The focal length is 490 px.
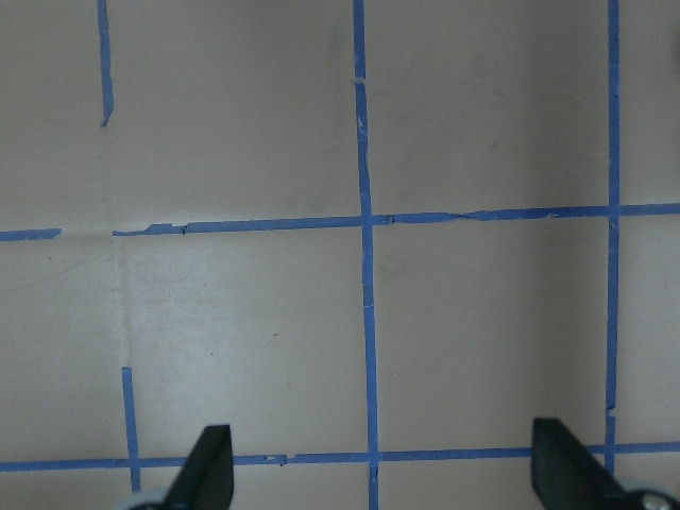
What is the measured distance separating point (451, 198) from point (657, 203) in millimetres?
198

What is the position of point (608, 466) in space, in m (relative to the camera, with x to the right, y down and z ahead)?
(0.269, 0.215, 0.498)

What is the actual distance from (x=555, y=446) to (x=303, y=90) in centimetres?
41.2

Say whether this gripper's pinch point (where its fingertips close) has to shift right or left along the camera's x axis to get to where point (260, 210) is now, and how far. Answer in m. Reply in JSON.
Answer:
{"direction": "left", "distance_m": 0.091}

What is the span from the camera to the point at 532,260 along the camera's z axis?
1.582 feet

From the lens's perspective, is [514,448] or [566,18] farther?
[514,448]

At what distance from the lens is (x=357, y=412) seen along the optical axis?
499 mm

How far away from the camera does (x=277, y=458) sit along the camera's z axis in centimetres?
50.5

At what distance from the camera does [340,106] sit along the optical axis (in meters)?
0.474

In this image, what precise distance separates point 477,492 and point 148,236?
0.421 m

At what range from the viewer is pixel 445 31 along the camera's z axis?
1.525ft

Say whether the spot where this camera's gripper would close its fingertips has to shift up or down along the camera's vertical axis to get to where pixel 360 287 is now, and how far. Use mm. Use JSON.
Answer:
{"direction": "up", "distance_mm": 26}

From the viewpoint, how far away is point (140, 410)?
504 mm

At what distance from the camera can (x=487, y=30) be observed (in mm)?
464

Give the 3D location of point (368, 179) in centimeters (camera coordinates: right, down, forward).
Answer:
(2.5, -7.4, 47.9)

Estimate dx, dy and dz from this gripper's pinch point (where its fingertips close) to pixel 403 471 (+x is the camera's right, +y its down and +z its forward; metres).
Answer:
(0.050, 0.163, 0.343)

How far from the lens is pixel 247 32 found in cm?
46.9

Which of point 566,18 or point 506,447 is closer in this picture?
point 566,18

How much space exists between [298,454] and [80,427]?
0.742 ft

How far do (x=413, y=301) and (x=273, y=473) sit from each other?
0.228 m

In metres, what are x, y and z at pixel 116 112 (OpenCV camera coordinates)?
(-0.219, -0.139, 0.479)

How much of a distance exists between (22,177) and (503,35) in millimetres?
485

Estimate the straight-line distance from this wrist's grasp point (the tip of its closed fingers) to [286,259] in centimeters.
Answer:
33.8

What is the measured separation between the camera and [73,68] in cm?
47.6
